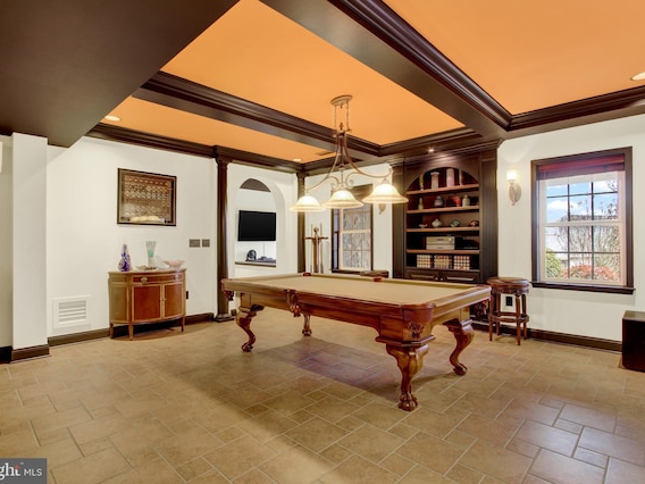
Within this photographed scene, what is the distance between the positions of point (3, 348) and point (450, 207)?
579 centimetres

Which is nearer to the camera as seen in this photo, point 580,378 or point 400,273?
point 580,378

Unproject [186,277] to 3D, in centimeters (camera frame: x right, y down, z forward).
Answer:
(-207, 55, 553)

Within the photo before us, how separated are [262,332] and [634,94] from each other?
4976 mm

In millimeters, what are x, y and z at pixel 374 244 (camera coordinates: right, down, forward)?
(905, 50, 6197)

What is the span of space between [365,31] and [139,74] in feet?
5.30

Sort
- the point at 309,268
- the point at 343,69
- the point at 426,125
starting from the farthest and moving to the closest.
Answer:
the point at 309,268 → the point at 426,125 → the point at 343,69

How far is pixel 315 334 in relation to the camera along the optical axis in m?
4.90

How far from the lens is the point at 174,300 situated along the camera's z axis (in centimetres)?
497

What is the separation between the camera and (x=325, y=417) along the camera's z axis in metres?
2.56

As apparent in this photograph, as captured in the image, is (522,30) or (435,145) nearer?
(522,30)

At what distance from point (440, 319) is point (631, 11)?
239cm

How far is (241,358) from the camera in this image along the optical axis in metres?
3.88

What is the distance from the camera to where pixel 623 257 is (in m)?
3.98

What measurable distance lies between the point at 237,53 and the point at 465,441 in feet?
10.3

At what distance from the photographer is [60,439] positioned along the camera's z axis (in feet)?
7.58

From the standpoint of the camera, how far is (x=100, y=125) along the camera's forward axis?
4.51 m

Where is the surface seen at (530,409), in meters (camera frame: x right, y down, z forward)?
(1.55, 1.24, 2.61)

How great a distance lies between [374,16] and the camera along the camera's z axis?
213cm

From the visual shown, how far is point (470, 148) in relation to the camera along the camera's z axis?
492 cm

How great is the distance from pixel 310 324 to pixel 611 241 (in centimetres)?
403

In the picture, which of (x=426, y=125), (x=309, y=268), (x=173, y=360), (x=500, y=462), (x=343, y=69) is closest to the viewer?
(x=500, y=462)

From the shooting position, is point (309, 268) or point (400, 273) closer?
point (400, 273)
